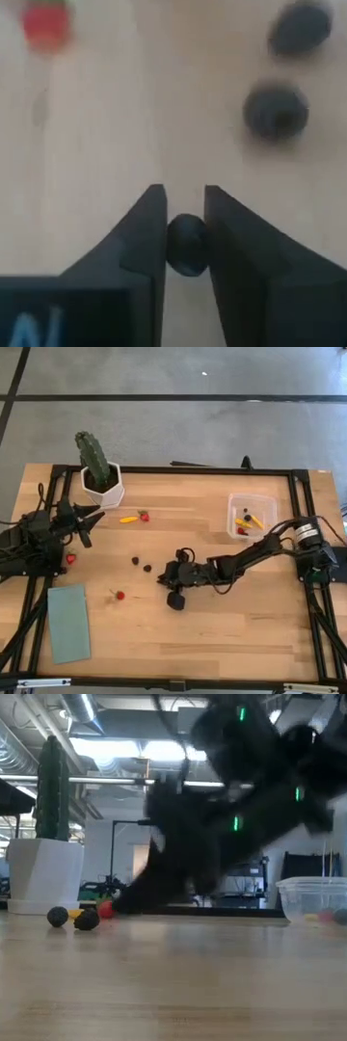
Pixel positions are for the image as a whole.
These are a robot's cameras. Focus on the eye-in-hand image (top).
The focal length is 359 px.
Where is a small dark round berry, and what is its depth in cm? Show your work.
Position in the image: (185, 243)
Edges: (187, 214), (187, 276)
Span in pixels = 276 - 214 = 62 px
True span ~ 1.6 cm
Depth = focal length * true span / span in pixels = 359 * 1.6 / 62 = 9.3 cm
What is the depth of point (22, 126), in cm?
16.7
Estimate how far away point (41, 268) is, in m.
0.128
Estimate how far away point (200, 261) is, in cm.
9.4
